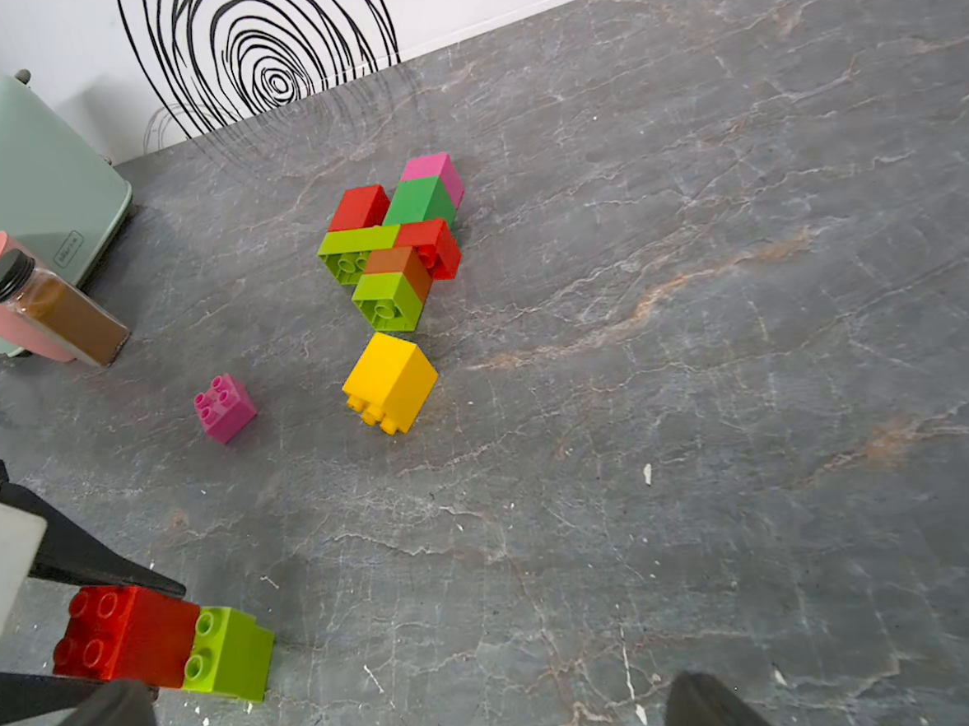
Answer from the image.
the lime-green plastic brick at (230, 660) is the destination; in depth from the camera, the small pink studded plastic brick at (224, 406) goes closer
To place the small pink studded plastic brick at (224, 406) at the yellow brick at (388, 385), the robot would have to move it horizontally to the right in the image.
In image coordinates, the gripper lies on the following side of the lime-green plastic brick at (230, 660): right.
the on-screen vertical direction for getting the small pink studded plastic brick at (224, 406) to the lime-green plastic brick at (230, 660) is down
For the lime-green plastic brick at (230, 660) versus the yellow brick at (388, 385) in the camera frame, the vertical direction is down.
